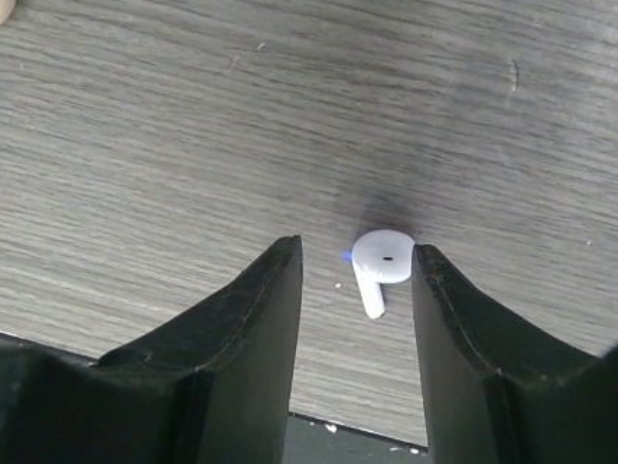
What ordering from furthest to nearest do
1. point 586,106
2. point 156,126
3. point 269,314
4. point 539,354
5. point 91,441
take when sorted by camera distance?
point 156,126 → point 586,106 → point 269,314 → point 539,354 → point 91,441

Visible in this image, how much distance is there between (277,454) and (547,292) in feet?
0.313

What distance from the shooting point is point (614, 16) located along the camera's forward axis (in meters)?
0.125

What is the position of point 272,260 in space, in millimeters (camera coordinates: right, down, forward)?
(-8, 6, 127)

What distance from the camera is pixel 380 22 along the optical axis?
13.7 centimetres

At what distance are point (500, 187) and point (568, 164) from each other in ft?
0.062

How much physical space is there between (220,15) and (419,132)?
0.060 meters

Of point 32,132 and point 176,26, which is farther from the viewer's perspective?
point 32,132

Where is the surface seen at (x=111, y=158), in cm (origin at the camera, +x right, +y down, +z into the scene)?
(-5.8, -2.2, 17.1)

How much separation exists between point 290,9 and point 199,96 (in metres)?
0.035

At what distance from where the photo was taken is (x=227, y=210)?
0.172 meters

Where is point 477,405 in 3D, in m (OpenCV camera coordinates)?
(0.019, 0.019, 0.063)

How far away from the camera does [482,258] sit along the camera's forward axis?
16.3 cm

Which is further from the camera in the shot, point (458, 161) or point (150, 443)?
point (458, 161)

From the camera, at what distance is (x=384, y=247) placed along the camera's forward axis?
6.17 inches

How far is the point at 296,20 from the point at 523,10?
5.6cm

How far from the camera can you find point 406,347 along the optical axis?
0.184 m

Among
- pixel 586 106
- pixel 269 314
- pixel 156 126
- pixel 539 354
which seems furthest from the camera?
pixel 156 126

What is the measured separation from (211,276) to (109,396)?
13.9cm

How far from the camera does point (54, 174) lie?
7.02 inches

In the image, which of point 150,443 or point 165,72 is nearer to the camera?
point 150,443

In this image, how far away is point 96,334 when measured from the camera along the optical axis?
0.679 feet

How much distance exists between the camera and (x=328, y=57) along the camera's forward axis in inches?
5.67
